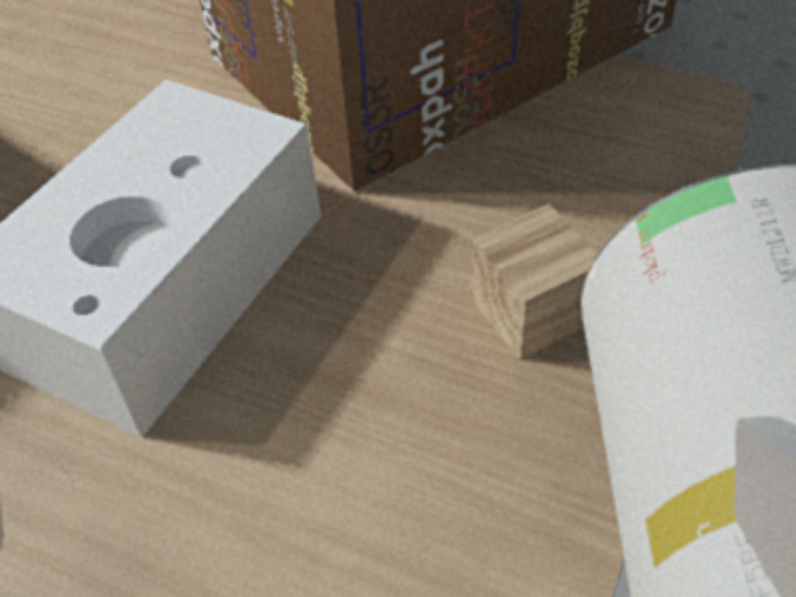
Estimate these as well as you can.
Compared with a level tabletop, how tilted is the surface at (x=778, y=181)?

7°

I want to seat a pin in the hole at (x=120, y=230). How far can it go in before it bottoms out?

9 millimetres

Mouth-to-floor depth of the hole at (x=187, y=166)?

3 millimetres

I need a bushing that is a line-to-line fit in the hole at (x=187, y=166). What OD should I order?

9 millimetres

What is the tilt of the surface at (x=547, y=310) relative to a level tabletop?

90°

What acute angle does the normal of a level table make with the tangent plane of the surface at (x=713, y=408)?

49°

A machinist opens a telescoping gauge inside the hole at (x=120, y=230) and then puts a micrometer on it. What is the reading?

24 millimetres

